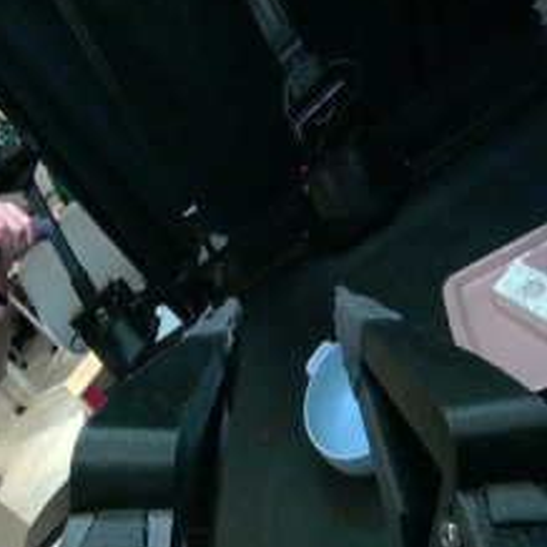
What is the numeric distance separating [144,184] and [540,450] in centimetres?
87.9

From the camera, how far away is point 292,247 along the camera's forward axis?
0.721 meters

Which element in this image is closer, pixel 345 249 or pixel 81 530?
pixel 81 530

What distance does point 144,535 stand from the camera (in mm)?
71

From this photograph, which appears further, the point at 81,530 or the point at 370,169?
the point at 370,169

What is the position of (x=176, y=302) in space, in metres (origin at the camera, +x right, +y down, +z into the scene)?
(-0.219, 0.049, 0.896)

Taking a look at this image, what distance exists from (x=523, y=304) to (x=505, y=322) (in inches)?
1.10

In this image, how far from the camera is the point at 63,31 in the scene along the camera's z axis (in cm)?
74.0

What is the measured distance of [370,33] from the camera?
27.90 inches

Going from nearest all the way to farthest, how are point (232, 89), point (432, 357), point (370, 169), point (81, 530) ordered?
point (81, 530), point (432, 357), point (370, 169), point (232, 89)

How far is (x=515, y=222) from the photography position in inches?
18.42

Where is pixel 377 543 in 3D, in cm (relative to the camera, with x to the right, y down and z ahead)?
(9.3, 18.0, 35.3)

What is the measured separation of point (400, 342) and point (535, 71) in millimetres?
661

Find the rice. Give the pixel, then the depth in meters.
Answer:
(543, 292), 0.377 meters

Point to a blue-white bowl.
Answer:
(350,412)

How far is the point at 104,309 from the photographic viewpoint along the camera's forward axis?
2.618 ft

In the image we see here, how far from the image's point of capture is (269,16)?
22.62 inches

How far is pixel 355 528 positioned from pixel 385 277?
26.0cm

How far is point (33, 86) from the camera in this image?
79.1 cm
